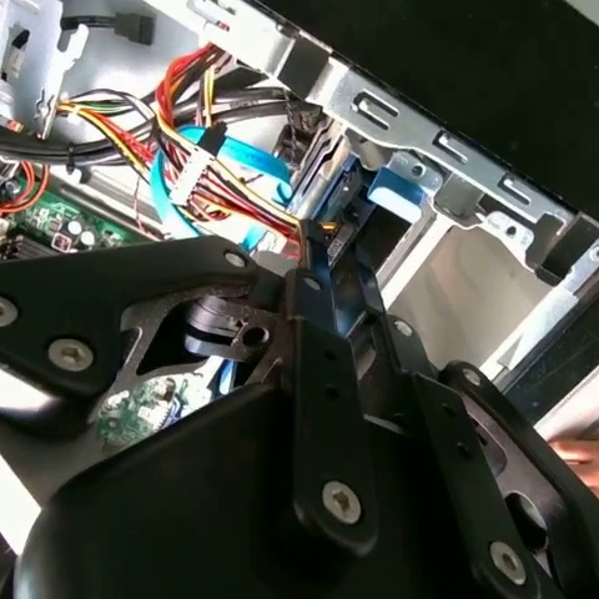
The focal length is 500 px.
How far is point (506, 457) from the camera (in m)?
0.107
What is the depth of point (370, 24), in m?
0.114
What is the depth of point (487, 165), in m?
0.133
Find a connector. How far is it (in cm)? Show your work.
Position in the image: (136, 28)
Edge pixels: (113, 24), (154, 32)
Span in the image = √((154 − 113)² + (32 − 24)²) = 42 px
Real span ≈ 2.1 cm
Distance from the camera = focal length × real span / span in the image = 500 × 2.1 / 42 = 25.0 cm
